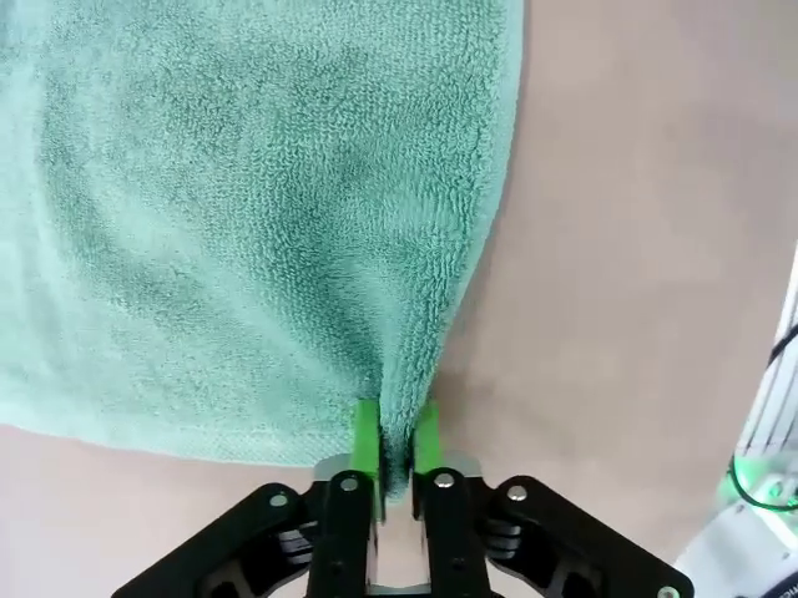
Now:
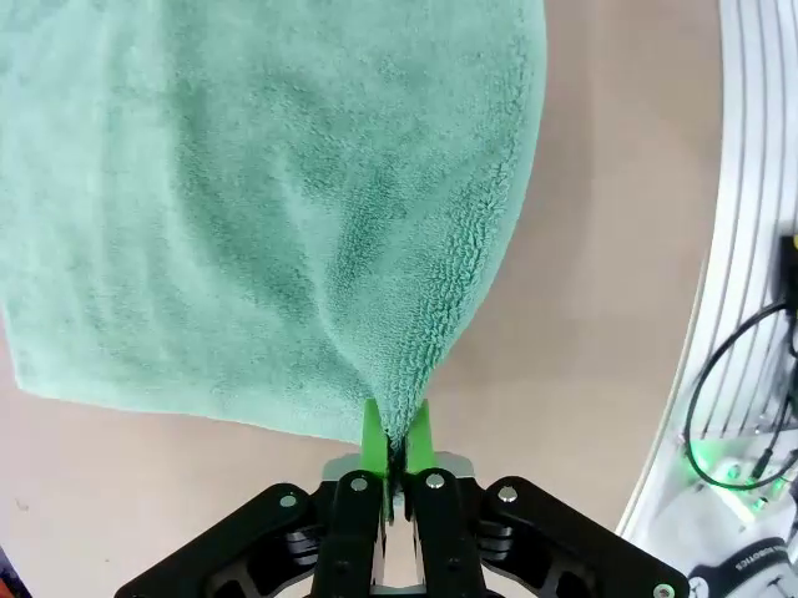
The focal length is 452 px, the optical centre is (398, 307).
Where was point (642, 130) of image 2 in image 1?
[729, 73]
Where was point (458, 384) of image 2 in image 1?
[483, 424]
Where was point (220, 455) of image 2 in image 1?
[173, 503]
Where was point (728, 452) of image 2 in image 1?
[771, 469]
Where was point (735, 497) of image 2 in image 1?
[777, 519]
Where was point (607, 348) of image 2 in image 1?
[683, 370]
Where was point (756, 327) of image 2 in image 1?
out of view
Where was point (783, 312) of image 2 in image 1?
out of view
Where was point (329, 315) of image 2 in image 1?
[292, 334]
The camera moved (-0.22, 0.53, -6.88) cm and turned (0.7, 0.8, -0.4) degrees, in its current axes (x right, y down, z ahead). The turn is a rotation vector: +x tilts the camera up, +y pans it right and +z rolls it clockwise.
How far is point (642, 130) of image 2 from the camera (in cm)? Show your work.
In image 1: (729, 73)
Lens distortion: too large to triangulate
Depth ≈ 18.4 cm
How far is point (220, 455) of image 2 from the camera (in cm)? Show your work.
In image 1: (173, 503)
Lens distortion: too large to triangulate
Depth ≈ 24.7 cm
